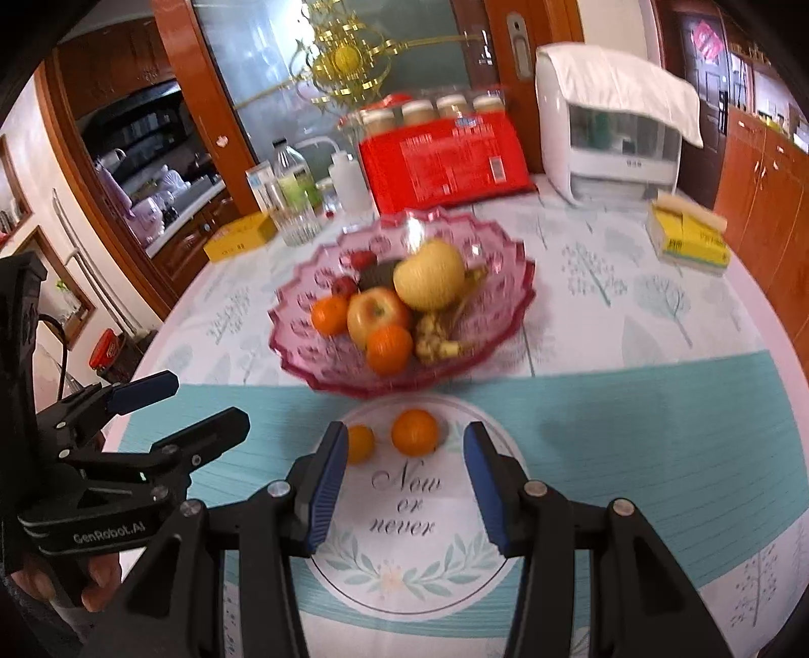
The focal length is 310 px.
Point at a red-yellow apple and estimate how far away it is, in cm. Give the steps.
Location: (377, 307)
Edge pixels: (347, 329), (402, 302)
Size in pixels = √((402 − 347)² + (329 − 302)²) = 61 px
True size ≈ 5.9 cm
Distance = focal length × true size / size in pixels = 310 × 5.9 / 61 = 30.0 cm
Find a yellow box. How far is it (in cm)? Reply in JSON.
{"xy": [251, 232], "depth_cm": 57.3}
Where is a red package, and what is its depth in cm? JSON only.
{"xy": [467, 158], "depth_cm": 44.0}
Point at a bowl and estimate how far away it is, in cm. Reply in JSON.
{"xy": [329, 364], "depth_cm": 29.1}
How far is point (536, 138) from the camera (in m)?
0.49
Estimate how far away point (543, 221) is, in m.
0.43
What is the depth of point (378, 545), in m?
0.21
